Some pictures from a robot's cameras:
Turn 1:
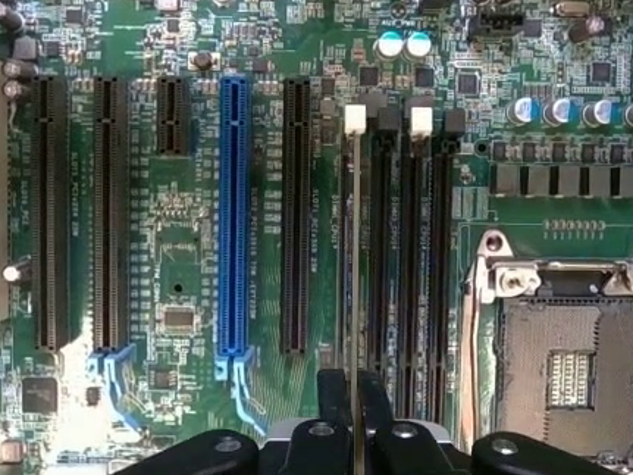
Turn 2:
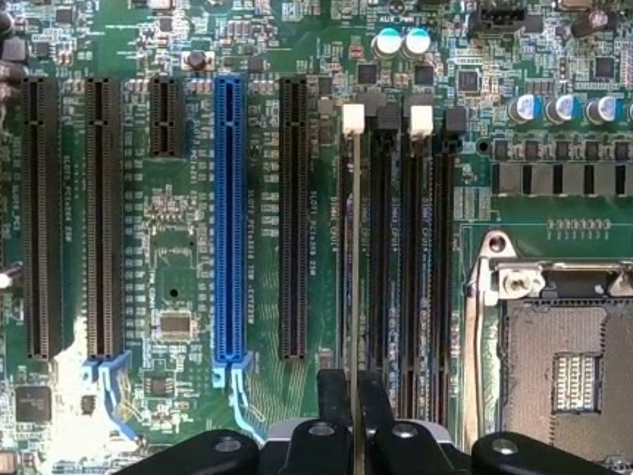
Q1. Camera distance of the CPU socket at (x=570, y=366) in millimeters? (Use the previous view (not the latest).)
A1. It's roughly 202 millimeters from the lens.

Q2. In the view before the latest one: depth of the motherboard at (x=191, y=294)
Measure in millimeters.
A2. It's about 198 millimeters away.

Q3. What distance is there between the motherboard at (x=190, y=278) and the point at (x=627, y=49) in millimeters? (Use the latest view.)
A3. I'd say 165 millimeters.

